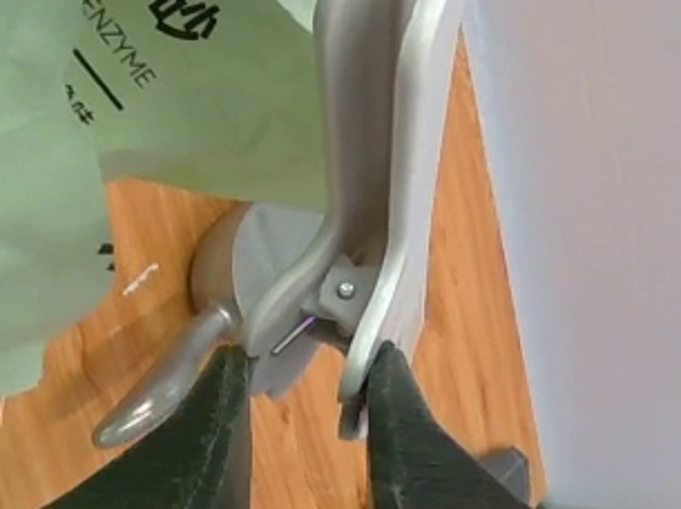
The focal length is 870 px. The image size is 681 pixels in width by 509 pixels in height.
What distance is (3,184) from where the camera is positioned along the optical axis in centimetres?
14.9

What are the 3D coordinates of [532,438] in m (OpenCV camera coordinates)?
(0.180, 0.172, 0.810)

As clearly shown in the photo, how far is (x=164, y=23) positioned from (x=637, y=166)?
2.066ft

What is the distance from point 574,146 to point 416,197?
63.1 cm

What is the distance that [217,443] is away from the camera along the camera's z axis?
0.325 feet

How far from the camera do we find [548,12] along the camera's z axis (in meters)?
0.703

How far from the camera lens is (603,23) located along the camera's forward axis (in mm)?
684

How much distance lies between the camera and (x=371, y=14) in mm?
113

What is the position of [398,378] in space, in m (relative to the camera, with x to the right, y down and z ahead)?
(0.008, 0.018, 0.125)

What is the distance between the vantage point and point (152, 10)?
0.140 meters

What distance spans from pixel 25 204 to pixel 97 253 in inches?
0.87

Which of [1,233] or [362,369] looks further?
[1,233]

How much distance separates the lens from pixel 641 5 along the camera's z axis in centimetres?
66.5

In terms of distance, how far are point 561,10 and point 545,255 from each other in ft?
0.703

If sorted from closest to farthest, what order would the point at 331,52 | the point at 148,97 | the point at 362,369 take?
the point at 331,52
the point at 362,369
the point at 148,97

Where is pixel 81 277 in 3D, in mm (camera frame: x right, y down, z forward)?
(-53, 5, 177)

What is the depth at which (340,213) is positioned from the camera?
135mm

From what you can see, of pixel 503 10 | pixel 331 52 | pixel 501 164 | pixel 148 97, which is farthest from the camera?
pixel 501 164

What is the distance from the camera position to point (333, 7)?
0.106 meters

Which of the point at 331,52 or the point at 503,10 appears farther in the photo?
the point at 503,10

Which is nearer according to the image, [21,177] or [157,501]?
[157,501]

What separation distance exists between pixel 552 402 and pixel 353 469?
77.0 centimetres

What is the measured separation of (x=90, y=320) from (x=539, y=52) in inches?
18.62
